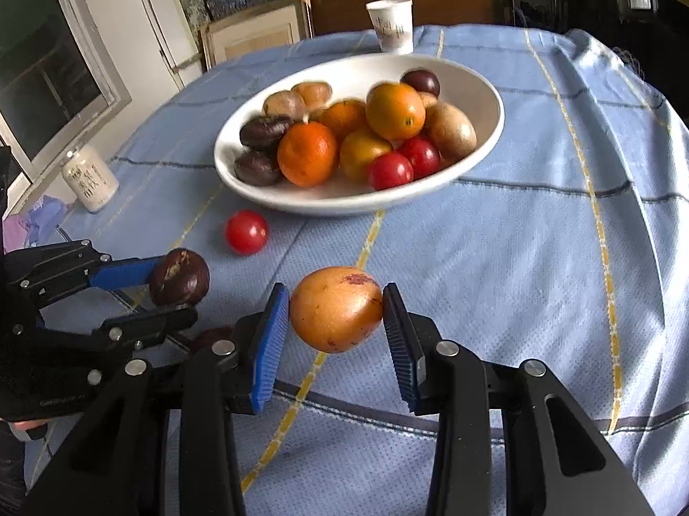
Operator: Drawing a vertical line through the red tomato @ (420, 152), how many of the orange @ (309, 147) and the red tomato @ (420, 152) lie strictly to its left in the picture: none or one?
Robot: one
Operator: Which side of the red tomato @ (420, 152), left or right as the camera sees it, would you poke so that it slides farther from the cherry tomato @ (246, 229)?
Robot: left
